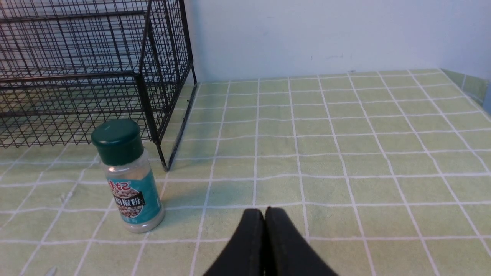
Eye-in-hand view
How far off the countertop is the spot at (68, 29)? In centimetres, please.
9.5 centimeters

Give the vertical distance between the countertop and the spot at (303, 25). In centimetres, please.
8.2 centimeters

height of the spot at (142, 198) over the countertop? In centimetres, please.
3.8 centimeters

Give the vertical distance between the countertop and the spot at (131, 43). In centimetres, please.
6.9 centimeters

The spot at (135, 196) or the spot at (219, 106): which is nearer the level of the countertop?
the spot at (219, 106)

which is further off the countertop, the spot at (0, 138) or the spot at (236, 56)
the spot at (236, 56)

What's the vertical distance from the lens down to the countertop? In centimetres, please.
24.5 centimeters

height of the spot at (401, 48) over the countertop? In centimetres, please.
3.5 centimeters

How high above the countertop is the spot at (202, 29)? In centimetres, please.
8.6 centimeters

